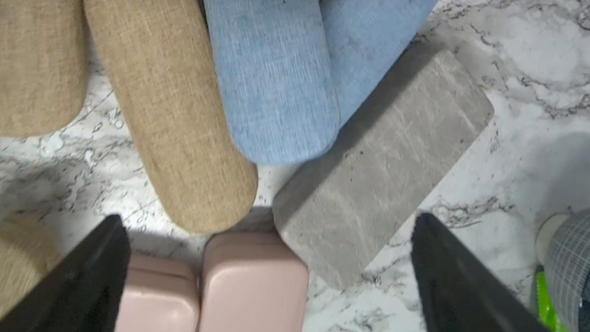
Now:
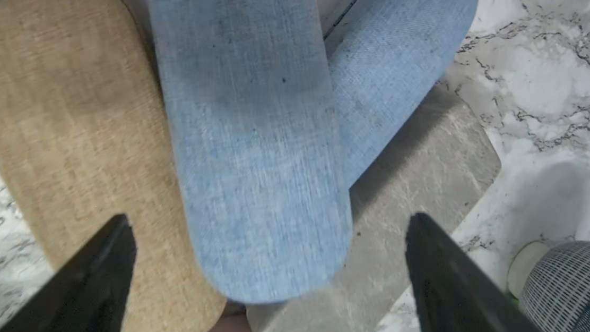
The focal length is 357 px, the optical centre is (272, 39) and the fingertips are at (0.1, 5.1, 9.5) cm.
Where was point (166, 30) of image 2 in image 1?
out of view
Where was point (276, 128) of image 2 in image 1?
[280, 33]
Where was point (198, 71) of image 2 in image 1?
out of view
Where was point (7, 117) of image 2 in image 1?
[113, 30]
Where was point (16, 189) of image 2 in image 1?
[116, 80]
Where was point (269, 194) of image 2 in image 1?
[276, 78]
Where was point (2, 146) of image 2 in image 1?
[109, 50]
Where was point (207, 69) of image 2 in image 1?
out of view
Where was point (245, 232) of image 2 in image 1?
[260, 106]
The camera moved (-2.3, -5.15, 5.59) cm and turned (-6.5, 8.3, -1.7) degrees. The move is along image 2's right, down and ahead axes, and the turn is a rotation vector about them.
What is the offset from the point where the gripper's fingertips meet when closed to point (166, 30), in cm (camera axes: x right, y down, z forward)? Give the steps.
Match in image 1: out of view, so can't triangulate
Estimated depth ≈ 12.5 cm
Right of the camera = (x - centre x) · depth / focal length = (166 - 272) · 12.5 / 357 = -3.7 cm
Down from the camera = (y - centre y) · depth / focal length = (30 - 39) · 12.5 / 357 = -0.3 cm
From the fingertips = (right, down, depth) - fingertips = (-3.7, -0.3, 12.5) - (0.1, 5.1, 9.5) = (-3.8, -5.4, 3.0) cm
Between the fingers? no
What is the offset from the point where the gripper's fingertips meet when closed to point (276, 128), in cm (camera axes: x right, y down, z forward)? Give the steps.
Match in image 1: (280, 33)
Lens distortion: small
Corrected for the turn = (280, 33) rotated by (6.5, -8.3, 1.7) degrees = (229, -9)
Disparity in y = -9 - 128 = -137 px
Pixels from centre = -9 - 39 = -48 px
Depth = (focal length · move down - pixels from centre · move ahead) / disparity = (357 · (-5.15) - (-48) · 5.59) / (-137) = (-1838.55 - (-268.32)) / (-137) = -1570.23 / (-137) = 11.5 cm
Right of the camera ≈ 0.1 cm
Down from the camera ≈ 2.7 cm
From the fingertips = (right, down, depth) - fingertips = (0.1, 2.7, 11.5) - (0.1, 5.1, 9.5) = (0.0, -2.4, 2.0) cm
Between the fingers? no
